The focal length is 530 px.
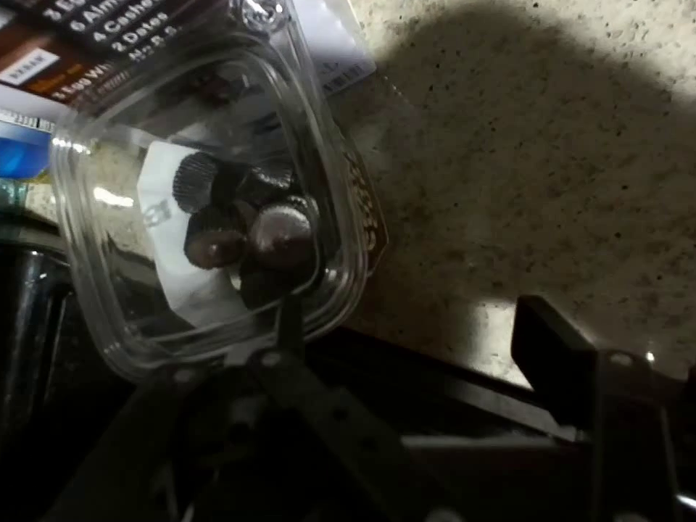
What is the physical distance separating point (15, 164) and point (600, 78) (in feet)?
1.108

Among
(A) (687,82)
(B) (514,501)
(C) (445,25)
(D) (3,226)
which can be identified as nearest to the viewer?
(B) (514,501)

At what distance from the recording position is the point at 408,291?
0.980 ft

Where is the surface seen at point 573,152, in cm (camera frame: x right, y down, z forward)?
(11.0, -5.3, 27.1)

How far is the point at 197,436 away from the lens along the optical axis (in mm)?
110

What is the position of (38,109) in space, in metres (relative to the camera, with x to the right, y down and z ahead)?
(-0.126, -0.062, 0.209)

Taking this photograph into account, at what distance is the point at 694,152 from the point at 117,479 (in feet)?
0.896

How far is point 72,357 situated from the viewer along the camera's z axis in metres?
0.320

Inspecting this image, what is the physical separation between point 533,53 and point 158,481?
26.8 centimetres

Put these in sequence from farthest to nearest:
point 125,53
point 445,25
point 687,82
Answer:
point 445,25 → point 687,82 → point 125,53

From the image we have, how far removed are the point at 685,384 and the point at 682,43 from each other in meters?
0.198

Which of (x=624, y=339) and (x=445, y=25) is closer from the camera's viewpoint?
(x=624, y=339)

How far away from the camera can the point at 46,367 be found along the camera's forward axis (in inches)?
12.68

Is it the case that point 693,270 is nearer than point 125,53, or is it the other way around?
point 125,53

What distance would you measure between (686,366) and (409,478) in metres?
0.234

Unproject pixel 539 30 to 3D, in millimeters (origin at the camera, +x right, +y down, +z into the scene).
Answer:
(95, -116, 275)

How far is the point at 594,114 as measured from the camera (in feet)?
0.878

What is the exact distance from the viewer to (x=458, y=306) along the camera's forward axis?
0.952 feet

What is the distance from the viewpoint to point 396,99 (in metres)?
0.299

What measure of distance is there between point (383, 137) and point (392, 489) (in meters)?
0.248

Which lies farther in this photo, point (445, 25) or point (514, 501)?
point (445, 25)

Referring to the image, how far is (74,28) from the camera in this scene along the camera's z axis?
0.170 metres

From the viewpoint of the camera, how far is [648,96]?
0.855 ft
